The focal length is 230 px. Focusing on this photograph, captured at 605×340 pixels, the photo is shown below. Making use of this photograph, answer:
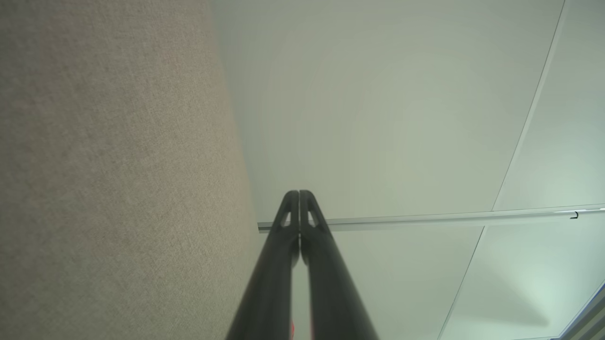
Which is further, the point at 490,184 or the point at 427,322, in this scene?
the point at 427,322

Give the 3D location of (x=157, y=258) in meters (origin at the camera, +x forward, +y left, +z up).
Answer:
(0.203, 0.129, -0.069)

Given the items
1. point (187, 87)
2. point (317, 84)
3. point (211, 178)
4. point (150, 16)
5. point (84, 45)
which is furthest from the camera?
point (317, 84)

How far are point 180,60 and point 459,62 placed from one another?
755mm

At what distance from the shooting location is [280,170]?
0.852 m

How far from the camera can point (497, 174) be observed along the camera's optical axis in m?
0.841

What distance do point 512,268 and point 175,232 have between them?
148.0 cm

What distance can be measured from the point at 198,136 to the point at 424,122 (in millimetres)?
732

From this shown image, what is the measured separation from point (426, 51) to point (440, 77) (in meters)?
0.092

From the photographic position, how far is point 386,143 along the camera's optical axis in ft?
2.646

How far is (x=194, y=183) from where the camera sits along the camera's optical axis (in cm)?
26.6

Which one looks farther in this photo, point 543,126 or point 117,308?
point 543,126

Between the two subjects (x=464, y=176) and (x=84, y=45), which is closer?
(x=84, y=45)

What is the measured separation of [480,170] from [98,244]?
3.450 feet

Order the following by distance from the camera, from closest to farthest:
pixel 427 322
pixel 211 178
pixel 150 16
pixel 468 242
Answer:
pixel 150 16 → pixel 211 178 → pixel 468 242 → pixel 427 322

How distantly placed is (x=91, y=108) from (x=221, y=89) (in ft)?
0.862

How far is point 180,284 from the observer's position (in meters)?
0.233

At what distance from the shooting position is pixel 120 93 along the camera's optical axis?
0.170 m

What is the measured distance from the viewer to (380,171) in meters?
0.865

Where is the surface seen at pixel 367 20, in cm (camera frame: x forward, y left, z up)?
(62.6, -17.8, 44.3)

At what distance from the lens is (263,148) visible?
0.808 m

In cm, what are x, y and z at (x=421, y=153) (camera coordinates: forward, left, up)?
(81.8, -42.3, 9.8)

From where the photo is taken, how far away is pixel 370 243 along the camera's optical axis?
104.2cm
